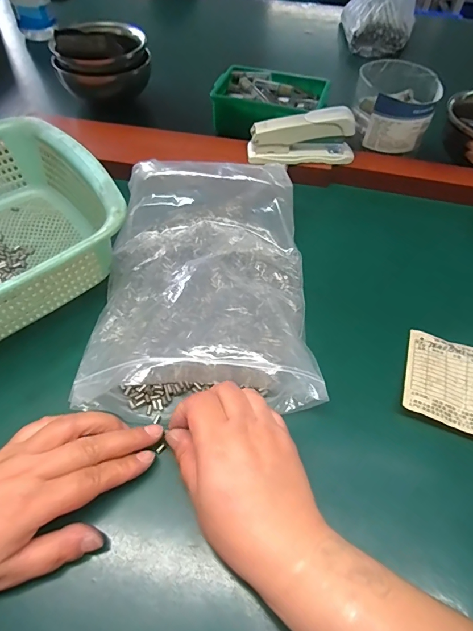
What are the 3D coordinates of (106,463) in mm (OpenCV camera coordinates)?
(-84, 96, 256)

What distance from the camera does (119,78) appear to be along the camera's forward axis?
1.817ft

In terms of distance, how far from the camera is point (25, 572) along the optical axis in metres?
0.228

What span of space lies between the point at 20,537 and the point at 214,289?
9.14 inches

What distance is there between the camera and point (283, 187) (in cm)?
39.4

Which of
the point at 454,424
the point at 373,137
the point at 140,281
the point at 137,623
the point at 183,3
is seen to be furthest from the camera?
the point at 183,3

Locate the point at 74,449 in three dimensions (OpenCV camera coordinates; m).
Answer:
(-0.103, 0.085, 0.251)

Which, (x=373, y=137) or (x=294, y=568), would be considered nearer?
(x=294, y=568)

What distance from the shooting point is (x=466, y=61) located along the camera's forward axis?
2.478ft

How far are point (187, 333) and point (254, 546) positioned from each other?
0.181 m

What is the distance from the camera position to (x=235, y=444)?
9.37 inches

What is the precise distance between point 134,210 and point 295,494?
294mm

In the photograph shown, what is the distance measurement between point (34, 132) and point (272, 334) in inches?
12.42

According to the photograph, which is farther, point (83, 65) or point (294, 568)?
point (83, 65)

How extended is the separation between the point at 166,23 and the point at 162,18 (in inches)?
0.57

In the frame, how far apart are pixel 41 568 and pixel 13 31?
110.1cm

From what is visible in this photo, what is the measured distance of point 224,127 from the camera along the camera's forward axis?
53.2 cm

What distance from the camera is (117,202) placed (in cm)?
32.9

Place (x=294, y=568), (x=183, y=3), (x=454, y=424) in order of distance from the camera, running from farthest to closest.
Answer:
(x=183, y=3), (x=454, y=424), (x=294, y=568)

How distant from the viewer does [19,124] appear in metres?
0.401

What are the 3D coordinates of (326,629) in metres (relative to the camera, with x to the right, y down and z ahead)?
(0.045, 0.156, 0.196)

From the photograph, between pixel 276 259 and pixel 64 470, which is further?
pixel 276 259

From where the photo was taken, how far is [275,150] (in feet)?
1.528
